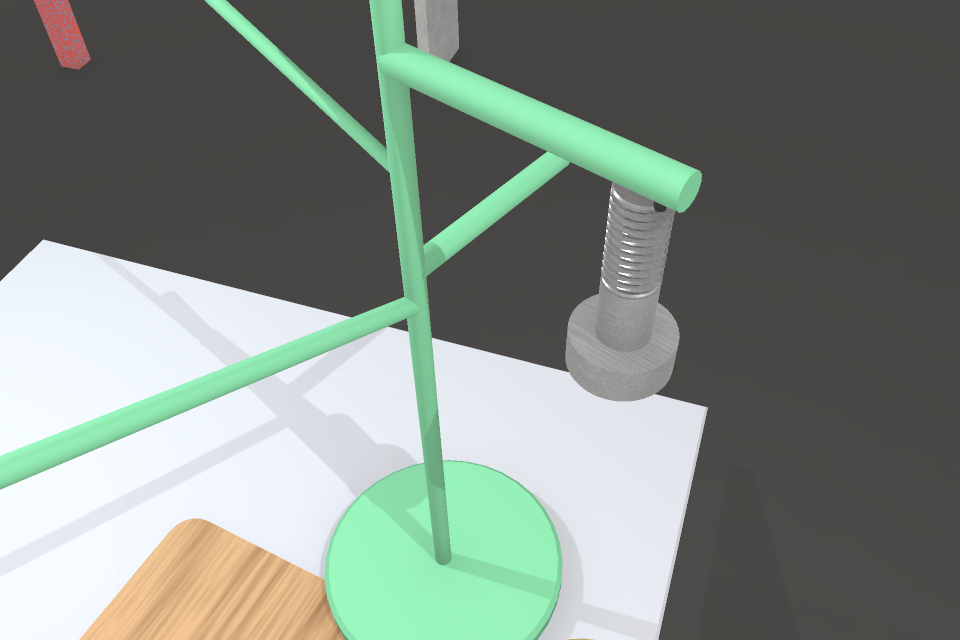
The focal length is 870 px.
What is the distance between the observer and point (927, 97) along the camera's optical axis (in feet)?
7.216

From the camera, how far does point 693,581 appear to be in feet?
4.343

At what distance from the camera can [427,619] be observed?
516mm

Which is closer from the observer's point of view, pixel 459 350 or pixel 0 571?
pixel 0 571

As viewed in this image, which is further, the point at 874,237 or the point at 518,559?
the point at 874,237

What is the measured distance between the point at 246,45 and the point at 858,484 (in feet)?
6.359

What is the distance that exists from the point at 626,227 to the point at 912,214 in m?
1.885

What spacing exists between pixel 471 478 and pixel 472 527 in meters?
0.037

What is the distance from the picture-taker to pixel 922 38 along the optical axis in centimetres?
239.6

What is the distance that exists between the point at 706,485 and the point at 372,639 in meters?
1.032

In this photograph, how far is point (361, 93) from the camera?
2261mm

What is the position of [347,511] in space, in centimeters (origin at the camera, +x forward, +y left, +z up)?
(56.9, 8.7, -12.6)

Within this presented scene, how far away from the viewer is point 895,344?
164.0cm

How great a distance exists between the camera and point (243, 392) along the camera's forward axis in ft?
2.158

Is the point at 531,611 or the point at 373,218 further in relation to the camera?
the point at 373,218

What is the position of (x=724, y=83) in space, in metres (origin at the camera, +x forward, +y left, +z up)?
(2.261, -0.639, 0.618)

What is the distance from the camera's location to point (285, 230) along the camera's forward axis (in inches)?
74.68
